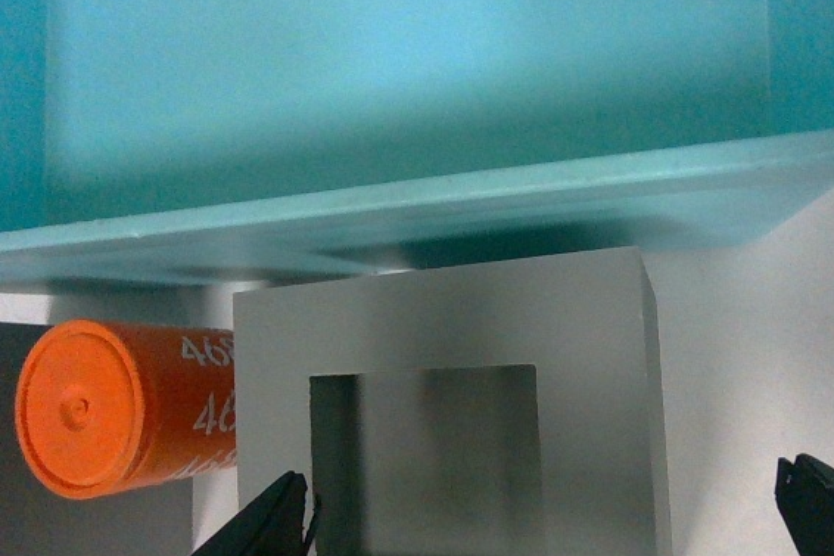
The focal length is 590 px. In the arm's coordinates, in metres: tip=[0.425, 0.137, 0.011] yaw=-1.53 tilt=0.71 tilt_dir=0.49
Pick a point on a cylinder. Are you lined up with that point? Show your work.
Cylinder: at (125, 404)
Going straight down, the gripper lands at: (538, 468)
Offset right in the image ≈ -0.108 m
Offset up in the image ≈ 0.010 m
Image right, in the arm's axes = (cos(yaw), sin(yaw)) = (cos(-1.53), sin(-1.53)) = (0.041, -0.999)
Image up, in the arm's axes = (-sin(yaw), cos(yaw)) = (0.999, 0.041)
Move = offset right · image right + offset up · image up = -0.108 · (0.041, -0.999) + 0.010 · (0.999, 0.041) = (0.006, 0.108) m
Goal = tip + move = (0.425, 0.137) + (0.006, 0.108) = (0.431, 0.245) m
Length of the move = √(0.006² + 0.108²) = 0.108 m
Lined up (within 0.02 m)? 0.108 ≥ 0.02, so no
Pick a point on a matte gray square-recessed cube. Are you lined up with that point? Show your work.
Matte gray square-recessed cube: at (466, 412)
Going straight down, the gripper lands at: (538, 468)
Offset right in the image ≈ -0.020 m
Offset up in the image ≈ 0.011 m
Image right, in the arm's axes = (cos(yaw), sin(yaw)) = (cos(-1.53), sin(-1.53)) = (0.041, -0.999)
Image up, in the arm's axes = (-sin(yaw), cos(yaw)) = (0.999, 0.041)
Move = offset right · image right + offset up · image up = -0.020 · (0.041, -0.999) + 0.011 · (0.999, 0.041) = (0.010, 0.020) m
Goal = tip + move = (0.425, 0.137) + (0.010, 0.020) = (0.435, 0.157) m
Length of the move = √(0.010² + 0.020²) = 0.022 m
Lined up (within 0.02 m)? 0.022 ≥ 0.02, so no
